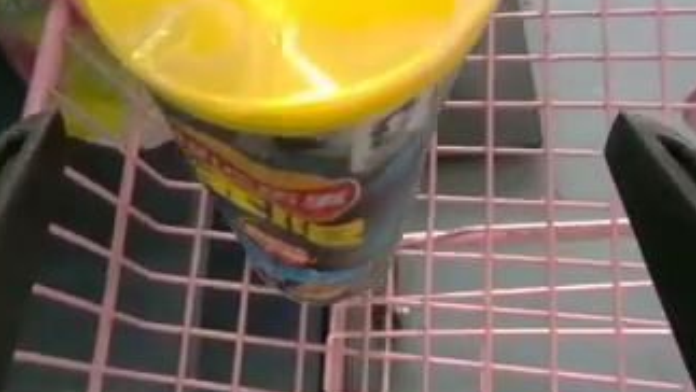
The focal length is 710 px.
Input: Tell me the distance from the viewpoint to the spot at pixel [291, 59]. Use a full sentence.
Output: The spot at pixel [291, 59] appears at a camera distance of 0.096 metres.
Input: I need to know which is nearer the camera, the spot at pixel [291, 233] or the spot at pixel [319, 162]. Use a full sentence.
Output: Measured from the camera, the closer of the spot at pixel [291, 233] and the spot at pixel [319, 162] is the spot at pixel [319, 162].
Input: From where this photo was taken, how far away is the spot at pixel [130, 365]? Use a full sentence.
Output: Along the camera's viewing axis, the spot at pixel [130, 365] is 0.402 metres out.
